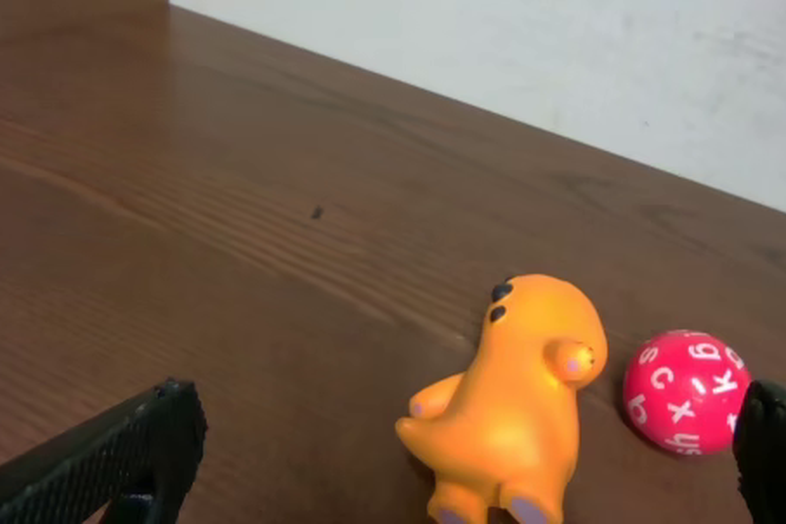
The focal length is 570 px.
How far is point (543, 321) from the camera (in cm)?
27.8
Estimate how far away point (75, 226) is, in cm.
34.6
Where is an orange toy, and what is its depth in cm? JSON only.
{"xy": [493, 427], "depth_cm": 22.1}
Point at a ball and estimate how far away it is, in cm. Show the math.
Location: (689, 379)
Opposite edges: (666, 448), (701, 333)
Size in the image = √((701 − 666)² + (448 − 333)²) = 120 px
Real size ≈ 6.2 cm
Depth = focal length × real size ÷ size in the image = 570 × 6.2 ÷ 120 = 29.4 cm
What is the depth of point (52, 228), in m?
0.34
